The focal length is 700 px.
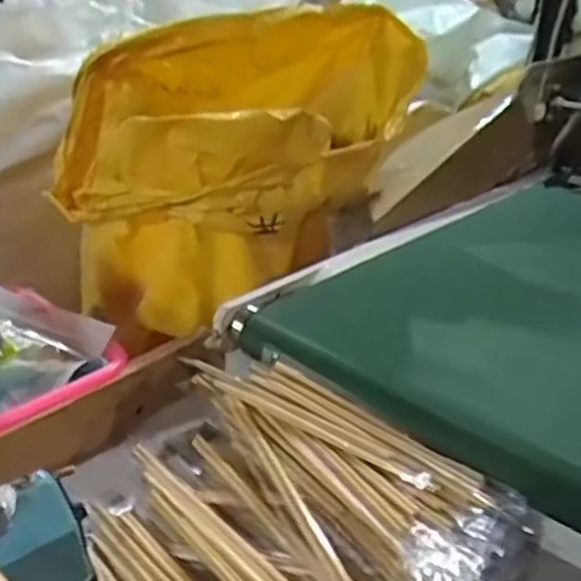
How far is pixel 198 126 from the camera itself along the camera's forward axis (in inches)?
26.93

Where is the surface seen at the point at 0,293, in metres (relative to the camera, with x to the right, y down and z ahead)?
(-0.310, 0.003, 0.747)

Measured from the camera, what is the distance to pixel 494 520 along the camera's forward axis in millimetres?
477

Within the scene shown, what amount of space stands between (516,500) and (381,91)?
0.594 m

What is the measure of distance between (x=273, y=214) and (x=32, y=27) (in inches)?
26.51

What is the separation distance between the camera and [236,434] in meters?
0.587

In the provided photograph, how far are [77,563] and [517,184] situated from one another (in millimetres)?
776

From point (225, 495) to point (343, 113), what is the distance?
602 mm

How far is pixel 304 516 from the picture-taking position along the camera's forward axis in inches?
20.18

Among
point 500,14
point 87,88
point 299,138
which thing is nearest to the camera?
point 299,138

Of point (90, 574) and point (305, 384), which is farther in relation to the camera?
point (305, 384)

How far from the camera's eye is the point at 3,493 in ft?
1.532

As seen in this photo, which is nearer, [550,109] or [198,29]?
[198,29]

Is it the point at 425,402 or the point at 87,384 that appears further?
the point at 87,384

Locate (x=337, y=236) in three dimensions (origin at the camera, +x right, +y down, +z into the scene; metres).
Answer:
(0.124, -0.144, 1.873)

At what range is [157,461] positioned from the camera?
0.580 meters

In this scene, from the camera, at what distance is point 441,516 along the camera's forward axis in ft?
1.585

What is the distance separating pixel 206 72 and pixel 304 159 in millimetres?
331

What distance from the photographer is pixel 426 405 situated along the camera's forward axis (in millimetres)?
548

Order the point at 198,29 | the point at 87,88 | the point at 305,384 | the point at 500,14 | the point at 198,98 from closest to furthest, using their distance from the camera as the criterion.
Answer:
1. the point at 305,384
2. the point at 87,88
3. the point at 198,29
4. the point at 198,98
5. the point at 500,14

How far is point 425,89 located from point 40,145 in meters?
1.120

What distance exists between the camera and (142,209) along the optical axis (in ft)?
2.403

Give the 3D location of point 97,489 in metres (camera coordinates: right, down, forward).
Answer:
(-0.167, 0.172, 0.604)
